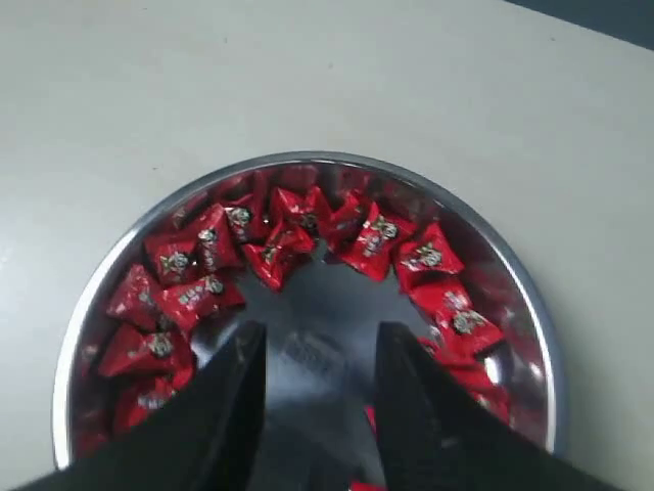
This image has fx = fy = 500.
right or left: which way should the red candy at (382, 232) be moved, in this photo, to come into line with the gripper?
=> left
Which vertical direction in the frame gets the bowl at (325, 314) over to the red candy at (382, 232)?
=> up
